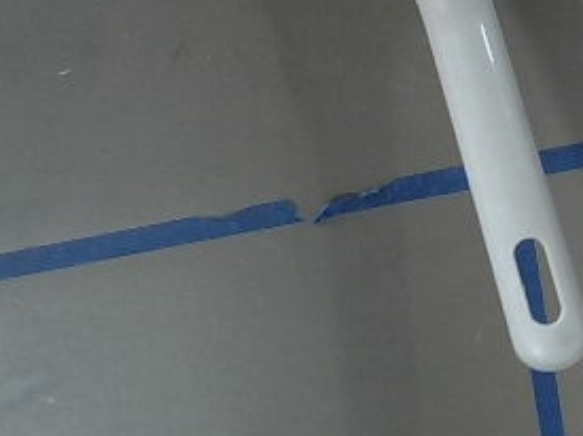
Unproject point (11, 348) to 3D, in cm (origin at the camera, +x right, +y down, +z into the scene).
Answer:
(-10.9, 5.1, 39.9)

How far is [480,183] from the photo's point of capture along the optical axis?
0.302 m

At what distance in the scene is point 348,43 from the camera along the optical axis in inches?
14.53

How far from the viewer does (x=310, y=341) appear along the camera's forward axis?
391 millimetres

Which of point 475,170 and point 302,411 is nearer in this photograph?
point 475,170

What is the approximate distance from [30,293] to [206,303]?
67 mm

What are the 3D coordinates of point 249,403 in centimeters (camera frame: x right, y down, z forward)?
(-1.7, 7.5, 39.8)

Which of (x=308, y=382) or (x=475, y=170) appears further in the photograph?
(x=308, y=382)

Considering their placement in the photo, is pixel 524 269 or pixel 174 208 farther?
pixel 174 208

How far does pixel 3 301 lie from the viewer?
39.6 centimetres

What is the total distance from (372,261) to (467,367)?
5.9 centimetres

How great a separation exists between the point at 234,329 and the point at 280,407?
3.8 cm

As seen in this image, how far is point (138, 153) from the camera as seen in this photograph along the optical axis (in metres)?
0.382

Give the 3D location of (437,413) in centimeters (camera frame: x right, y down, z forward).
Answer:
(5.9, 8.0, 39.4)

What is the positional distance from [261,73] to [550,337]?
150mm

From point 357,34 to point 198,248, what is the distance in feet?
0.333

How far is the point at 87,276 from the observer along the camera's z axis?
0.392 m

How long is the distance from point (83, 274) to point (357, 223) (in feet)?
0.351

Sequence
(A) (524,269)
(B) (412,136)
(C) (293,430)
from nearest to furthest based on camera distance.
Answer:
(A) (524,269) → (B) (412,136) → (C) (293,430)

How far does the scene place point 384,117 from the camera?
373mm

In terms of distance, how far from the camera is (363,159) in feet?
1.236

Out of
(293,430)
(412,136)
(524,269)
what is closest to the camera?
(524,269)

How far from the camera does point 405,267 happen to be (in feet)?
1.258
